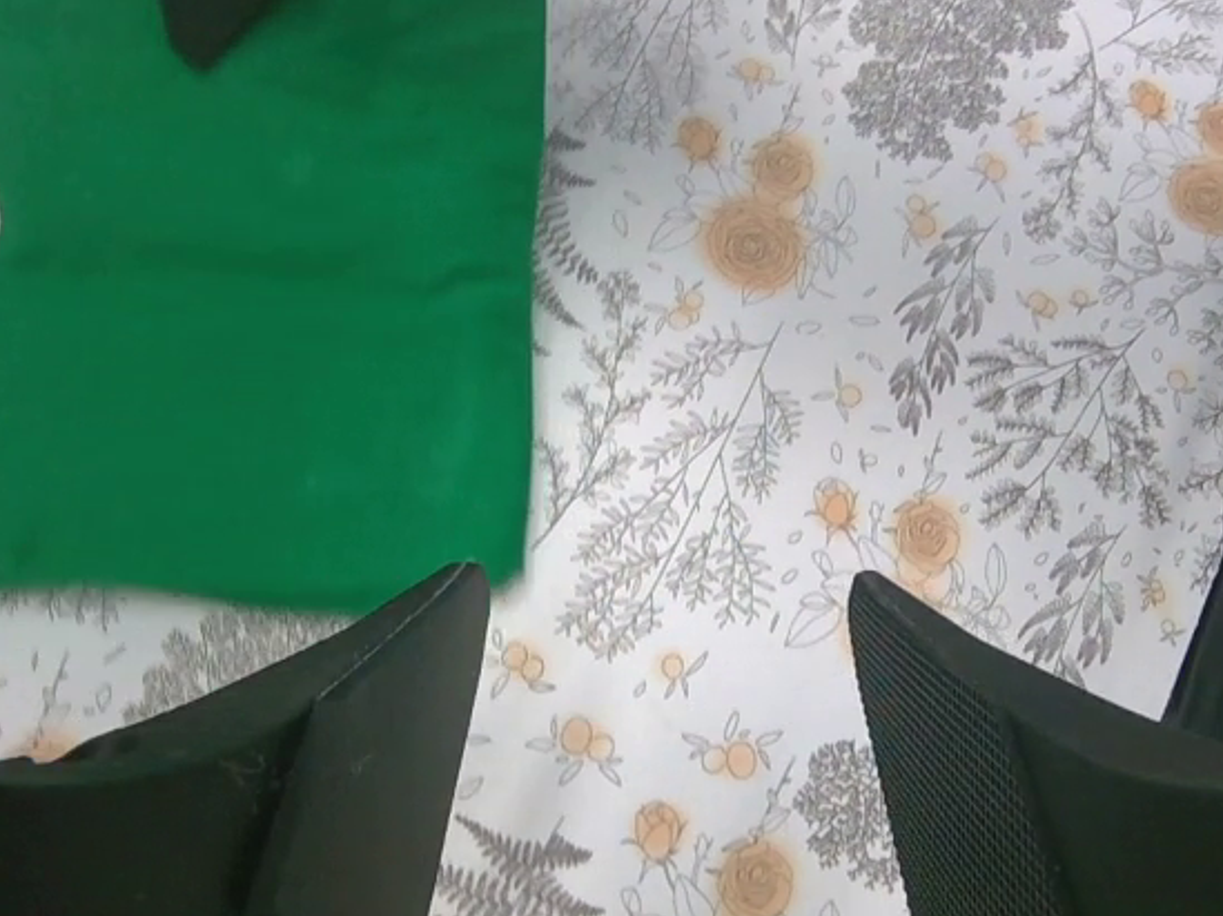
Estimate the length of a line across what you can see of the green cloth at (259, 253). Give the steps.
Physical size ≈ 19.9 cm
Endpoints: (259, 25), (259, 602)
Size in the image = 602 - 25 = 577 px
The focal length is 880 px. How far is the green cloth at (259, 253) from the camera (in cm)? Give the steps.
Depth = focal length · physical size / size in the image = 880 · 19.9 / 577 = 30.4 cm
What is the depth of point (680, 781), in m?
0.32
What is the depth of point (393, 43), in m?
0.30
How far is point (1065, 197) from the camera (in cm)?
39.6
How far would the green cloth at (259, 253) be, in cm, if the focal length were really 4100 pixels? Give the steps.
Depth = focal length · physical size / size in the image = 4100 · 19.9 / 577 = 141.4 cm
